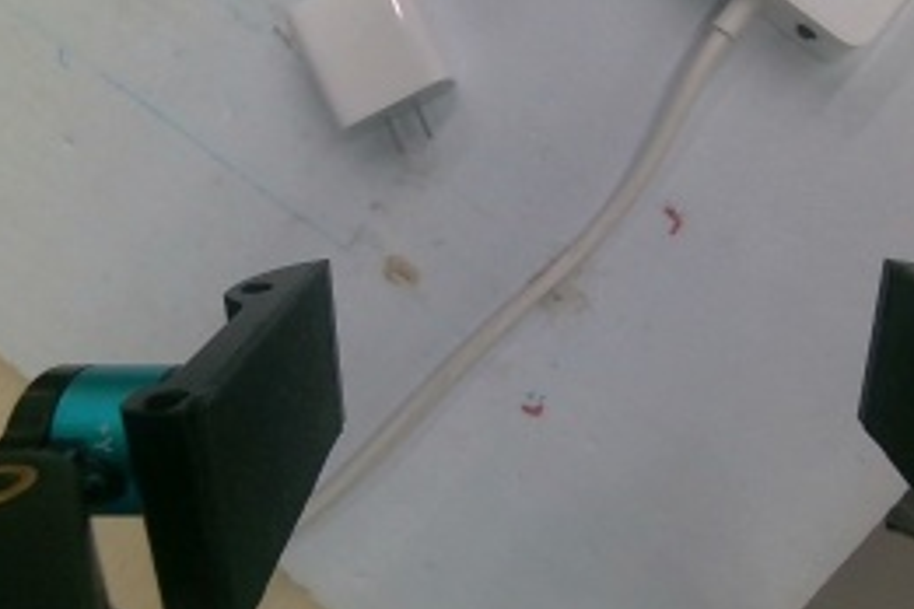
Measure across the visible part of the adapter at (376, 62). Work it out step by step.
Actual span: about 4.4 cm
Edge pixels: (324, 91), (428, 35)
Apparent span = sqrt((428 - 324)^2 + (91 - 35)^2) = 118 px
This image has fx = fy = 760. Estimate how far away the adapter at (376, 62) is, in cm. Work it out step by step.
Depth = focal length * actual span / apparent span = 760 * 4.4 / 118 = 28.3 cm
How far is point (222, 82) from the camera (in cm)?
30.7
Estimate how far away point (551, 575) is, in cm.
32.9
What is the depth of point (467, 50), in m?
0.300
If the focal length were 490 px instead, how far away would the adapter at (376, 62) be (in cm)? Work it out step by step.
Depth = focal length * actual span / apparent span = 490 * 4.4 / 118 = 18.3 cm
